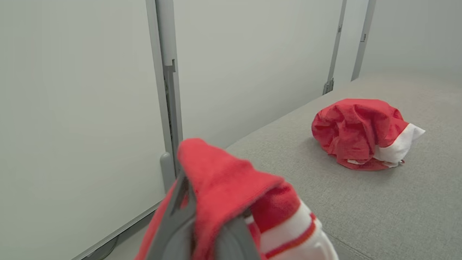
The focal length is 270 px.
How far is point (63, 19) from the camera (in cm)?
48.5
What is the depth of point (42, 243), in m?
0.60
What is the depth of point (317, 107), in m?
0.74
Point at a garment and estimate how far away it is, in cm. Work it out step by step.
Position in the image: (365, 135)
Edge pixels: (328, 106), (402, 161)
Size in pixels = √((402 - 328)² + (161 - 106)²) = 92 px
Actual size ≈ 14.2 cm
Distance from the camera = focal length · actual size / size in pixels = 270 · 14.2 / 92 = 41.7 cm
